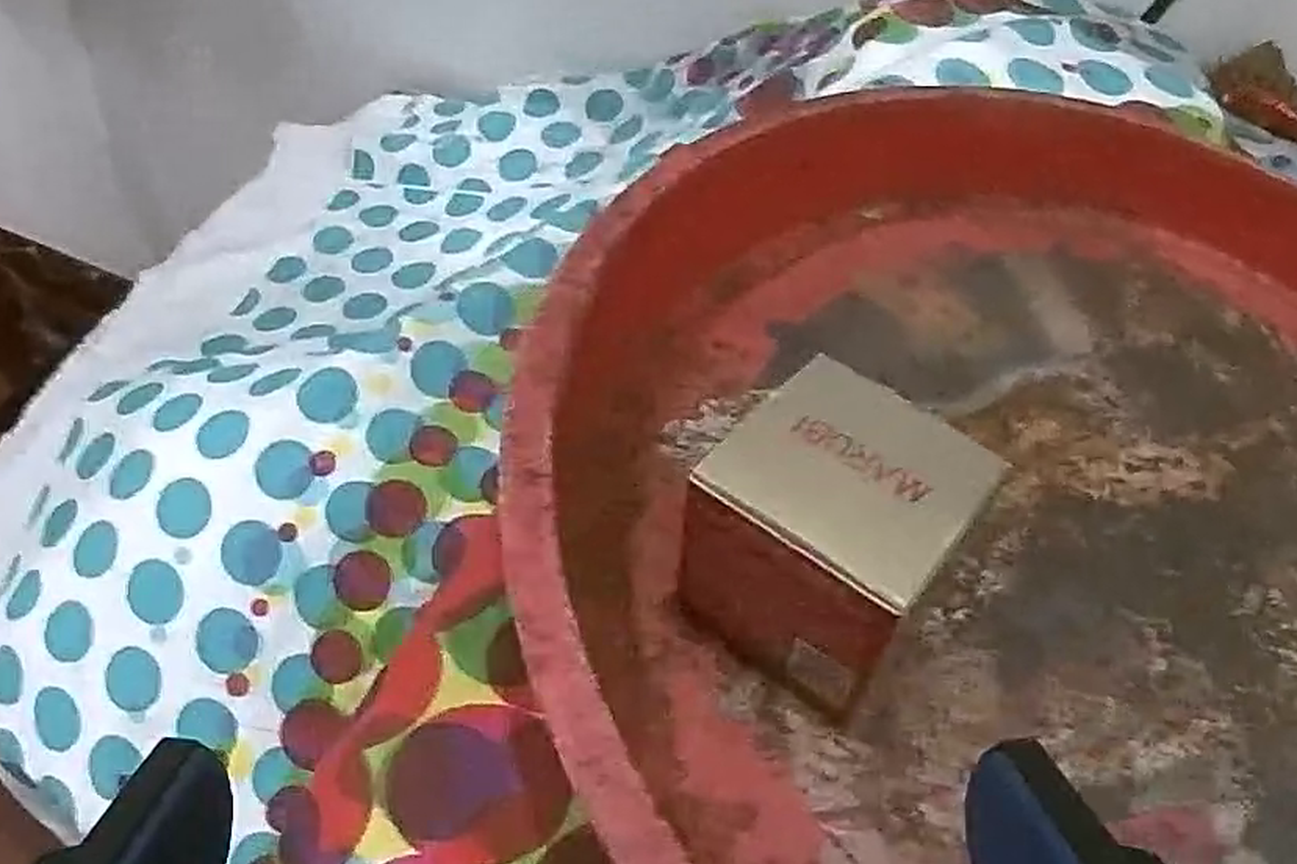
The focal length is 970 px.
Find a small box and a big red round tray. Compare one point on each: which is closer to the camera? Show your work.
Small box: pixel (833, 501), depth ≈ 15.9 cm
Big red round tray: pixel (1293, 573), depth ≈ 20.1 cm
Comparison: 15.9 < 20.1
Closer: small box
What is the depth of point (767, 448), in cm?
16.7
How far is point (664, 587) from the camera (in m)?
0.200
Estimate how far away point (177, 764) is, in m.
0.095
